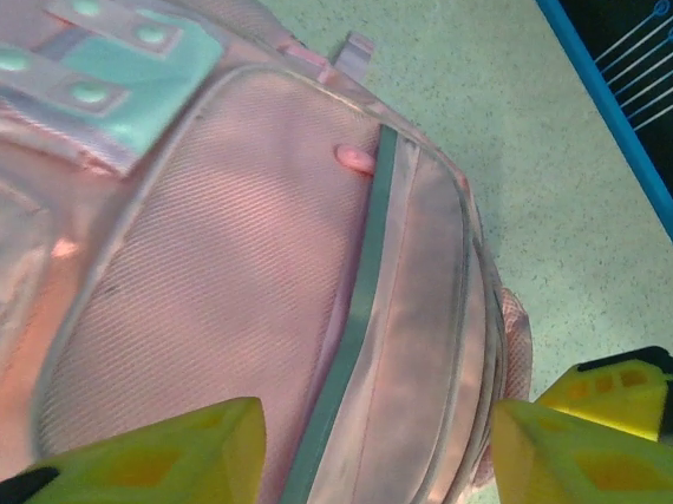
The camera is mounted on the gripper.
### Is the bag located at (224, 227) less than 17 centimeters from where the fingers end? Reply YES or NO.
YES

